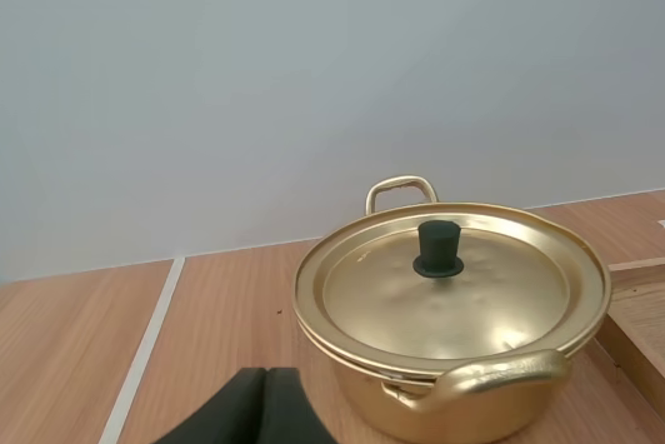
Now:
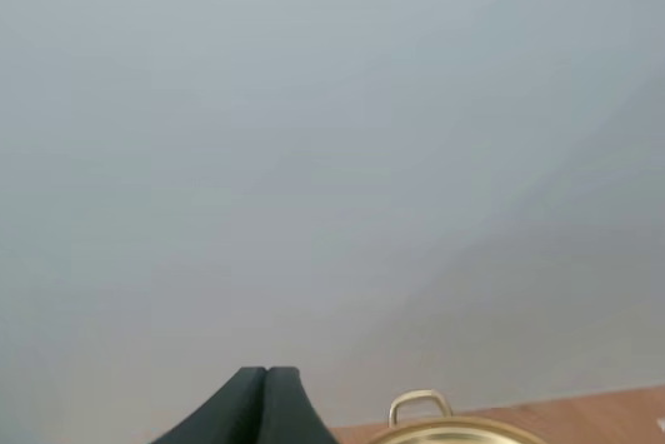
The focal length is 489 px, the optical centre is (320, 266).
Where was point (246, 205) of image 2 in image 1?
out of view
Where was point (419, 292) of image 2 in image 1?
[404, 72]
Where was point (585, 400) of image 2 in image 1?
[582, 206]
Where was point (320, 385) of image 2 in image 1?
[291, 191]
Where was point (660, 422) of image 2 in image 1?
[662, 222]
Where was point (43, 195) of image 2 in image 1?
out of view
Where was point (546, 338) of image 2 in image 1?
[548, 132]
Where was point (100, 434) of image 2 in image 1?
[50, 252]
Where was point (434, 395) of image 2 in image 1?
[418, 181]
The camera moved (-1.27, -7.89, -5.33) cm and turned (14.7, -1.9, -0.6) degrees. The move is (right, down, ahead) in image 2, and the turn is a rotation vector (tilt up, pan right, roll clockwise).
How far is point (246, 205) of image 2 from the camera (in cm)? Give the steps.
Same point in image 1: out of view, so can't triangulate
Depth ≈ 45.4 cm
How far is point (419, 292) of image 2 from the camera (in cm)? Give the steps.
Same point in image 1: (404, 72)
Lens distortion: small
Without the rotation = (404, 72) rotated by (-14.7, 1.9, 0.6) degrees = (416, 207)
Disparity in y = 207 - 292 = -85 px
Pixels from centre = 207 - 266 = -59 px
Depth = (focal length × move down - pixels from centre × move ahead) / disparity = (489 × (-7.89) - (-59) × (-5.33)) / (-85) = (-3858.21 - 314.47) / (-85) = -4172.68 / (-85) = 49.1 cm
